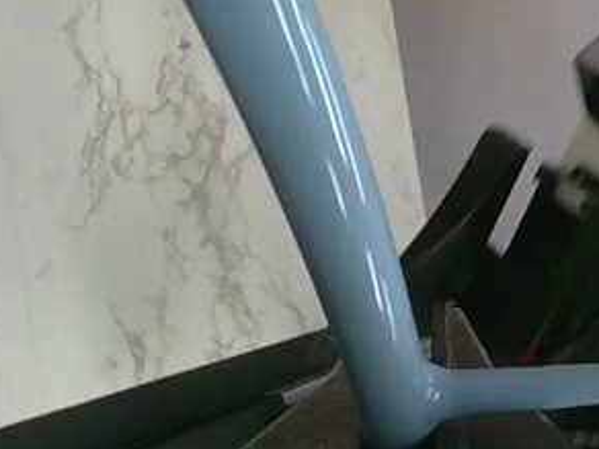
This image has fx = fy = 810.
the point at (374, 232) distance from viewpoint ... 78 millimeters
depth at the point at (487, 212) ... 325 millimeters
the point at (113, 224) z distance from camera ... 523 millimeters
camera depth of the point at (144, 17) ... 574 millimeters
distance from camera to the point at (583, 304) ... 301 millimeters
